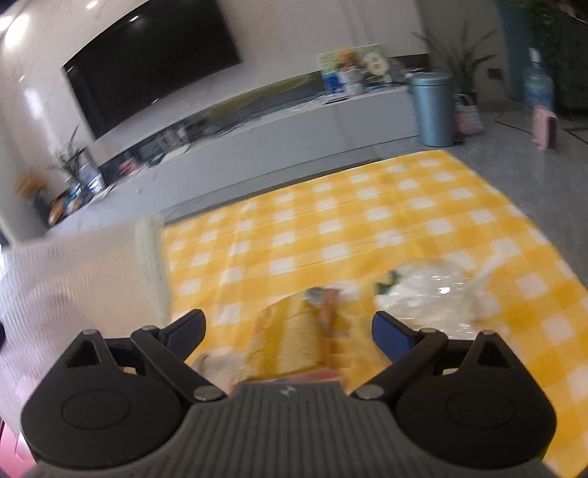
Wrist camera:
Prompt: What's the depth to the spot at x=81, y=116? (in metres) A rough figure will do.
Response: 1.44 metres

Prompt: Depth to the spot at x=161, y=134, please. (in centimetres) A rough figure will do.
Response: 163 centimetres

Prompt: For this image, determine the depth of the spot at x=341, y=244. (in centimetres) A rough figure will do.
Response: 31 centimetres

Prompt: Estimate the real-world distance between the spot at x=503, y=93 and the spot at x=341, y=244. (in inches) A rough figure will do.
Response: 89 inches

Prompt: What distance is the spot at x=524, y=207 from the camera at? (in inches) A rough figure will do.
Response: 30 inches

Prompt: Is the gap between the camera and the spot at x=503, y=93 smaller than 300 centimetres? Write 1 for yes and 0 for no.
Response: 1

